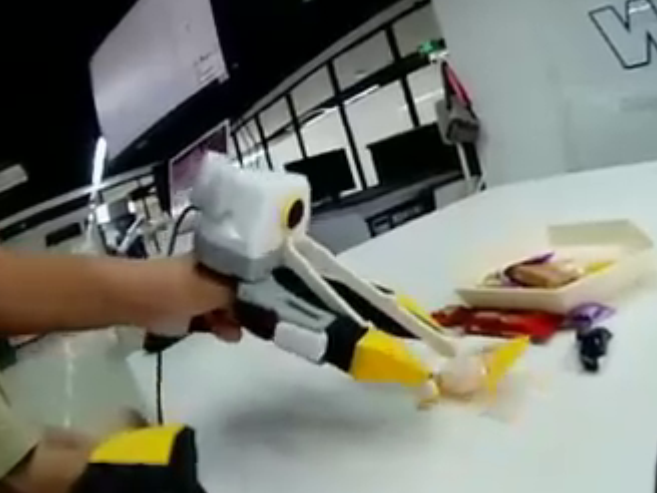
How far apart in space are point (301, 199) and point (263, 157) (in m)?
5.411

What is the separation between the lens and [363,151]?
168.76 inches

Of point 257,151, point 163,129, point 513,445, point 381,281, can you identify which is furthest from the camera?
point 257,151

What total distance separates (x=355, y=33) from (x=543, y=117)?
91.26 inches

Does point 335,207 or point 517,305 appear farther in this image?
point 335,207

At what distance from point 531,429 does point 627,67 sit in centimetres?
268.8

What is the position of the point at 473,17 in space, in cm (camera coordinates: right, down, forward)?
(90.0, -155.6, 239.7)

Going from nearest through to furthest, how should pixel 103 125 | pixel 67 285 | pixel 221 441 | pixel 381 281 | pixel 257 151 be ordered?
1. pixel 67 285
2. pixel 221 441
3. pixel 381 281
4. pixel 103 125
5. pixel 257 151

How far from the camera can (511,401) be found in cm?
23.1

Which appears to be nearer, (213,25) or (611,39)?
(213,25)

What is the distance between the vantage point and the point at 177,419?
37.2 cm

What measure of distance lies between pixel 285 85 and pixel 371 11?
1.596m

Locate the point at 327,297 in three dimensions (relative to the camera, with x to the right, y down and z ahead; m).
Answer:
(-0.001, 0.033, 0.274)

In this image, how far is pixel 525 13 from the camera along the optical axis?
6.990 ft

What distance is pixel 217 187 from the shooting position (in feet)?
0.871

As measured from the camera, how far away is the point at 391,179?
352.4cm

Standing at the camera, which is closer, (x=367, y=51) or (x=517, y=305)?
(x=517, y=305)

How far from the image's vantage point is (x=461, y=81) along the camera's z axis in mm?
2626

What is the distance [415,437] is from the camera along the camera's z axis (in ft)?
0.776

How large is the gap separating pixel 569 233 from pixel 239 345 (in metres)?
0.442

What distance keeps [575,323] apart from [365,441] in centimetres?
18.0

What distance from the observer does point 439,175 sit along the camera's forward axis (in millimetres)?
2880

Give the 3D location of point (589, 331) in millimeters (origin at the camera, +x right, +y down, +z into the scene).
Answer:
(179, 61, 247)
